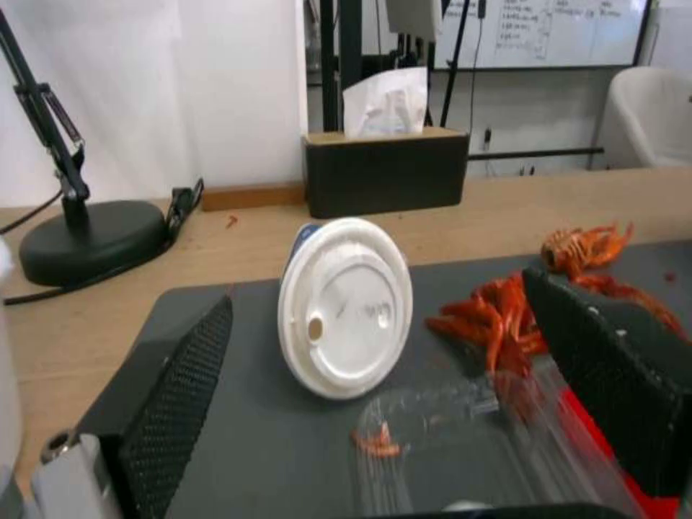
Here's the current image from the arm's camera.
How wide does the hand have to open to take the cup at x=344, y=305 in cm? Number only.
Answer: 8.7
